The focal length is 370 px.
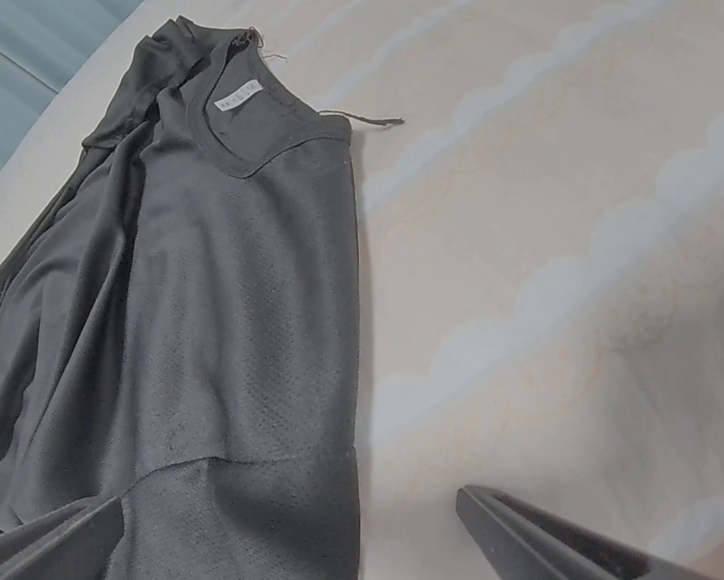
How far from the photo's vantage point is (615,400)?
0.080 meters

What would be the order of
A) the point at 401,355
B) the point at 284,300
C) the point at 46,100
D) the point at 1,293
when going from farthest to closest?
the point at 46,100 → the point at 1,293 → the point at 284,300 → the point at 401,355

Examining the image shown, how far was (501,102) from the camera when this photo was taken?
134 mm

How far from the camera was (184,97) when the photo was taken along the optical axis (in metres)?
0.254

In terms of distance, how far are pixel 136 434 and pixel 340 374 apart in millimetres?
100

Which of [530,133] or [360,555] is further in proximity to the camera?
[530,133]

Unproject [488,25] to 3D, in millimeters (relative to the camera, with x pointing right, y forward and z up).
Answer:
(65, 156, 124)

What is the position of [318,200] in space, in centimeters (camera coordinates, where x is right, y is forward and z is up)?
(-1.6, 14.2, 3.4)

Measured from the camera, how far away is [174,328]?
0.490ft

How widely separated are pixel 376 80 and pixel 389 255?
10.1 centimetres

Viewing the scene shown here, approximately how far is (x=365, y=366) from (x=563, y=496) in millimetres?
64

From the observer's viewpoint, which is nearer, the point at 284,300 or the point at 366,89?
the point at 284,300

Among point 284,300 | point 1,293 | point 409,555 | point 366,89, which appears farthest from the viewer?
point 1,293

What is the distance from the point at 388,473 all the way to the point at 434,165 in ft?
0.338

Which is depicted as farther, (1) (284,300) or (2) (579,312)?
(1) (284,300)

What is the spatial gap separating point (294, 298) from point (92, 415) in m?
0.126

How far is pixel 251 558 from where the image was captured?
92 mm

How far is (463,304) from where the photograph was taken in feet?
0.353

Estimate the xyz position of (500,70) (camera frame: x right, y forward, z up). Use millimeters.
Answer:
(60, 141, 89)

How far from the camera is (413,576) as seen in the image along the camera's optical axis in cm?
8.1

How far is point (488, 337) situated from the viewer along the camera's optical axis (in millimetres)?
101

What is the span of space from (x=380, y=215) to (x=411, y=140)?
36 millimetres

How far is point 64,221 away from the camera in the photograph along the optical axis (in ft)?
0.879
